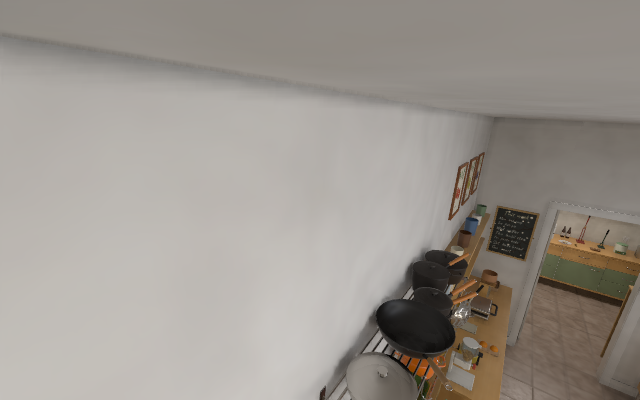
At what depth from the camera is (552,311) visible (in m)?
4.85

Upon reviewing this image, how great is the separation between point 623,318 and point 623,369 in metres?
0.64

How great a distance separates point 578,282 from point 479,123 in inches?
185.44

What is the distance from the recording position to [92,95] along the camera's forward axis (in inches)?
12.61

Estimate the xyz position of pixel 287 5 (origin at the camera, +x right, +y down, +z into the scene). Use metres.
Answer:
(-0.016, -0.095, 0.141)

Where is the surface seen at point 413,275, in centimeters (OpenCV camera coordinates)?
(53.4, 43.1, 164.2)

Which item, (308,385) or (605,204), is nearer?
(308,385)

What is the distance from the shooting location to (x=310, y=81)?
1.652 feet

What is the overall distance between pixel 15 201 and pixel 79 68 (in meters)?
0.15

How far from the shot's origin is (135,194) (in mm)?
379

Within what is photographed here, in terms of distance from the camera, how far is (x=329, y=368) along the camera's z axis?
103.7 cm

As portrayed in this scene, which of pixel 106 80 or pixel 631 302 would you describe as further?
pixel 631 302

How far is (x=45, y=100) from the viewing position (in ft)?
0.95

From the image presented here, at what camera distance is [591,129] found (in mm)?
3130

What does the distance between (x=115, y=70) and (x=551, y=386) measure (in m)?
4.97

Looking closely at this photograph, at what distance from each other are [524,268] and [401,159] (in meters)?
3.66

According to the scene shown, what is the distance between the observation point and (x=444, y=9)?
13.4 cm

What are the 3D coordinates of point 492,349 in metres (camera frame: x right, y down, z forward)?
(1.642, 1.423, 2.739)

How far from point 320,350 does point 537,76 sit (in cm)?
92.1

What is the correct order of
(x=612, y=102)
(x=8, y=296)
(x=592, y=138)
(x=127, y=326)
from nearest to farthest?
(x=8, y=296)
(x=127, y=326)
(x=612, y=102)
(x=592, y=138)

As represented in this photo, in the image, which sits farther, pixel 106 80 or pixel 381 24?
pixel 106 80

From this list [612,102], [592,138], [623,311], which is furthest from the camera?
[623,311]

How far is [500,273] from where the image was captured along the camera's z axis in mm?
3954
